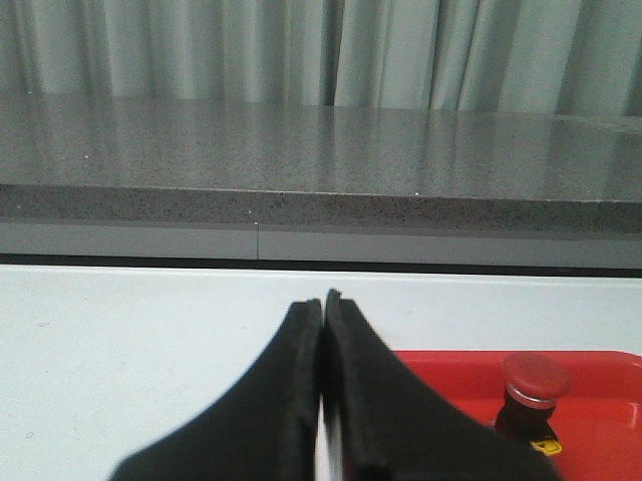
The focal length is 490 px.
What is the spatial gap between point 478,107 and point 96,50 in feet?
2.673

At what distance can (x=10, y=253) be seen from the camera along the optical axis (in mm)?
561

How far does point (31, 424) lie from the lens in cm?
34.6

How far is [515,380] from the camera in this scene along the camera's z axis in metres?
0.293

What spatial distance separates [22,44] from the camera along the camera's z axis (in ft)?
3.319

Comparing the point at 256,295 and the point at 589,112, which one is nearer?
the point at 256,295

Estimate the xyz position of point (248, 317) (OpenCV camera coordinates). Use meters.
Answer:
(-0.072, 0.097, 0.481)

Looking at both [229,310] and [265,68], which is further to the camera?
[265,68]

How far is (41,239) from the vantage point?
55.6 centimetres

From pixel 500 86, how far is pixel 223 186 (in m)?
0.734

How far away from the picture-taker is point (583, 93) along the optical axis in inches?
40.12

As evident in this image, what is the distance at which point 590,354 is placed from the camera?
1.294 feet

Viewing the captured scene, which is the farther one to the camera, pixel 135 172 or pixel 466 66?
pixel 466 66

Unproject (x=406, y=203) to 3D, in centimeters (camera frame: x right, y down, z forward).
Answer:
(9.4, -1.6, 54.2)

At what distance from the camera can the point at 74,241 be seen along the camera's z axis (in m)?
0.559

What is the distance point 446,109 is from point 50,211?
0.796 meters

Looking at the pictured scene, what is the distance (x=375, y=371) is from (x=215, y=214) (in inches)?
18.85

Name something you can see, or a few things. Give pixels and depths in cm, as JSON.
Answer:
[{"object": "red tray", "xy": [451, 376], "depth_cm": 37.9}, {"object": "red button", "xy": [532, 396], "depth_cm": 28.7}]
